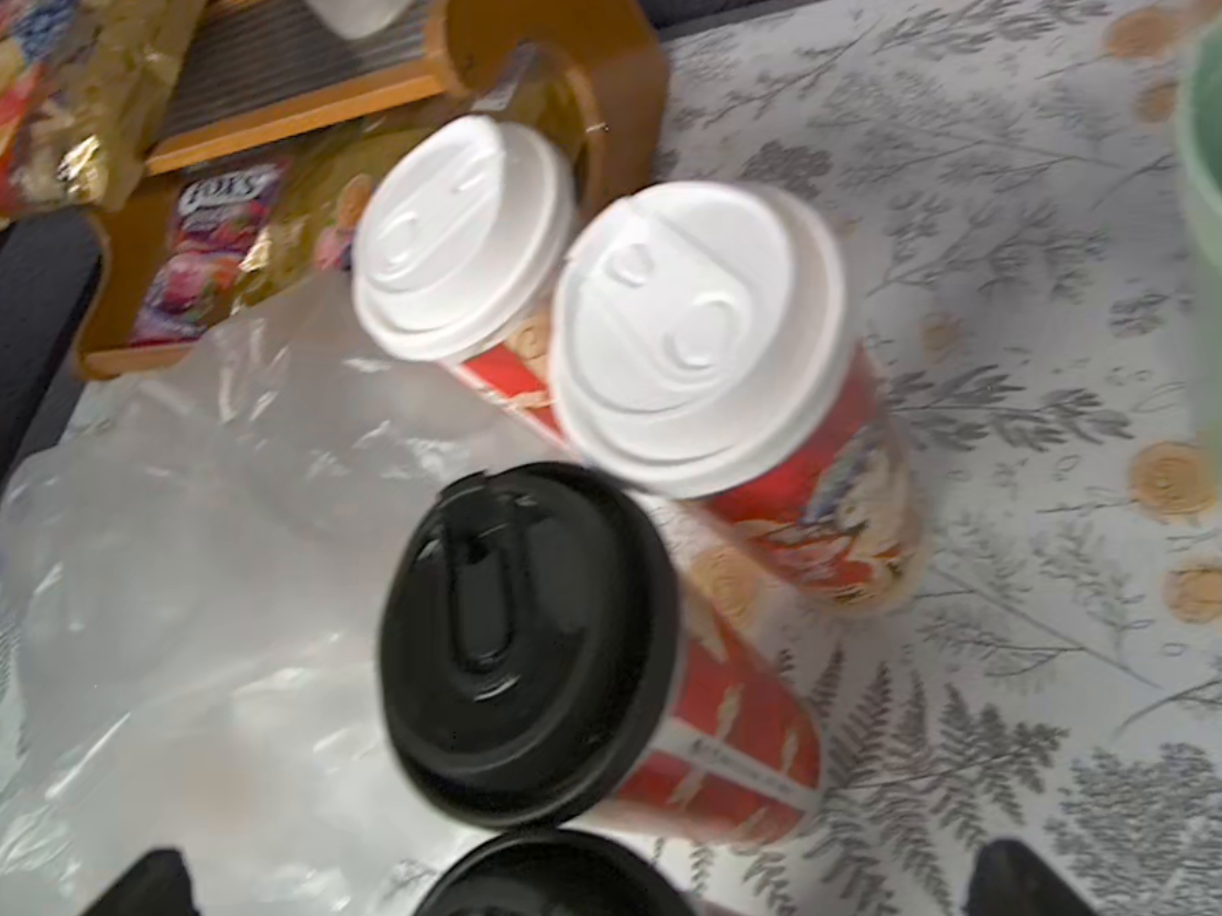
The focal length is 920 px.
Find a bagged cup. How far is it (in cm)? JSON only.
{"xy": [471, 212], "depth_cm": 31.6}
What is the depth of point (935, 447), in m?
0.383
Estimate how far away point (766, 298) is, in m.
0.235
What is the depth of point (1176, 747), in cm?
29.8
